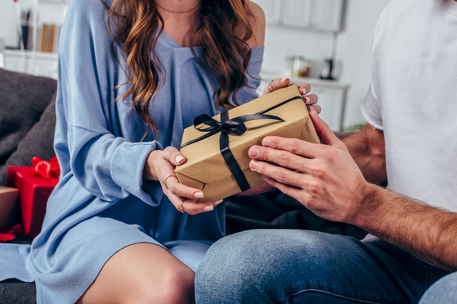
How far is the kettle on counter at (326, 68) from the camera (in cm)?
527.3
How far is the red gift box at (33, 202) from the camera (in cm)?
130.5
